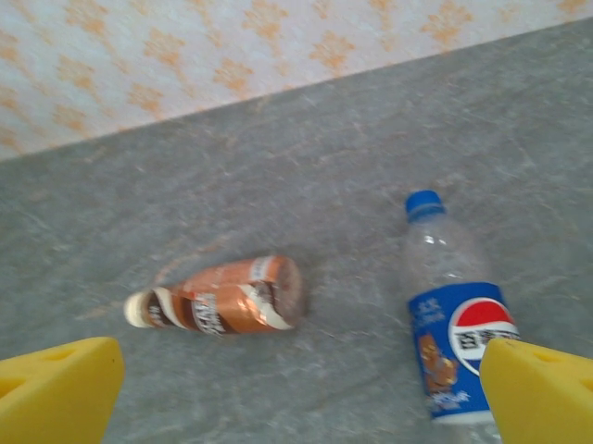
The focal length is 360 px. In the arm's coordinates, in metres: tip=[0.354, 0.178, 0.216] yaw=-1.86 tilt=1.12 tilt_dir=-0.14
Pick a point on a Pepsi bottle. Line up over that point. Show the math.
Pepsi bottle: at (454, 324)
Spot straight below the gripper: (386, 437)
Error right in the image: about 0.055 m
Error up in the image: about 0.053 m
Image right, in the arm's axes = (cos(yaw), sin(yaw)) = (cos(-1.86), sin(-1.86)) = (-0.285, -0.958)
Image up, in the arm's axes = (-sin(yaw), cos(yaw)) = (0.958, -0.285)
Move = error right * image right + error up * image up = 0.055 * (-0.285, -0.958) + 0.053 * (0.958, -0.285) = (0.035, -0.068) m
Goal = tip + move = (0.354, 0.178) + (0.035, -0.068) = (0.389, 0.110) m
Distance to move = sqrt(0.035^2 + (-0.068)^2) = 0.076 m
Already lined up (within 0.02 m)? 0.076 >= 0.02, so no
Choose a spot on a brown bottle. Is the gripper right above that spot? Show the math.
Brown bottle: at (218, 297)
Spot straight below the gripper: (386, 437)
Error right in the image: about -0.109 m
Error up in the image: about 0.092 m
Image right, in the arm's axes = (cos(yaw), sin(yaw)) = (cos(-1.86), sin(-1.86)) = (-0.285, -0.958)
Image up, in the arm's axes = (-sin(yaw), cos(yaw)) = (0.958, -0.285)
Move = error right * image right + error up * image up = -0.109 * (-0.285, -0.958) + 0.092 * (0.958, -0.285) = (0.119, 0.078) m
Goal = tip + move = (0.354, 0.178) + (0.119, 0.078) = (0.473, 0.256) m
Distance to move = sqrt(0.119^2 + 0.078^2) = 0.142 m
Lined up (within 0.02 m)? 0.142 >= 0.02, so no
